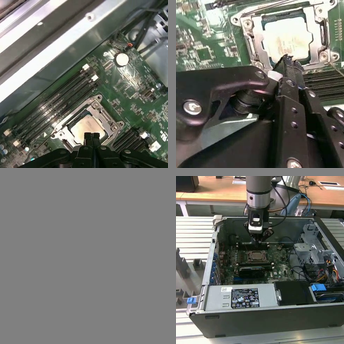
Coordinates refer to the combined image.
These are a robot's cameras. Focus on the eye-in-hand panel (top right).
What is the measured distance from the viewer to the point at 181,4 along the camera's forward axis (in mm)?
199

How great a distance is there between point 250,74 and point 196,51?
0.445 feet

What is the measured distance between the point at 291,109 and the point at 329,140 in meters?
0.02

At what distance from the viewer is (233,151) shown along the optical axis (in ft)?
0.22

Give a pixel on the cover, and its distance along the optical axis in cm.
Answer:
(254, 43), 20.5 cm

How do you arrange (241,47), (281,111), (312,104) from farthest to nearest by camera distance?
(241,47), (312,104), (281,111)

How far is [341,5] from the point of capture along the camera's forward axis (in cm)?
18.1

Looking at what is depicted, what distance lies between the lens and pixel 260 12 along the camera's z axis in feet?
0.62

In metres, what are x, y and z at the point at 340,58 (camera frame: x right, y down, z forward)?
(0.086, -0.027, 0.208)

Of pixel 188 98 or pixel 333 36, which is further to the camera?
pixel 333 36

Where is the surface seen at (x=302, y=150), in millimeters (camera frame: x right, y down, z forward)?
(15, 23, 70)

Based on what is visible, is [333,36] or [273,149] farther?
[333,36]

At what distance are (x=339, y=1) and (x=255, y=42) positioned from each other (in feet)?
0.29

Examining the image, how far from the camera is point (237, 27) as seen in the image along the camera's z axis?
0.20m

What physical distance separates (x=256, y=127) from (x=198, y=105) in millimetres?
24

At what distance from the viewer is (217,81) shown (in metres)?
0.09

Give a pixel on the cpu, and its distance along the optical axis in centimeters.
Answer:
[285, 38], 19.6 centimeters

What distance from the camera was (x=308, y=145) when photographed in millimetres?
84

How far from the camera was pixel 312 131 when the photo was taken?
9.7 centimetres
